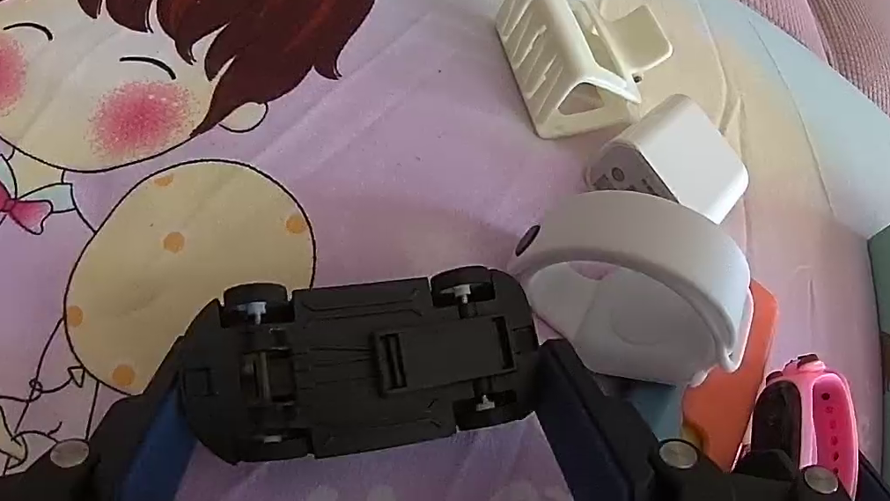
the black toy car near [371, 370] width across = 3 cm
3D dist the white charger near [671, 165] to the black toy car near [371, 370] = 10 cm
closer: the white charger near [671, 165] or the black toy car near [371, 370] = the black toy car
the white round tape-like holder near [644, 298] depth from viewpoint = 11 cm
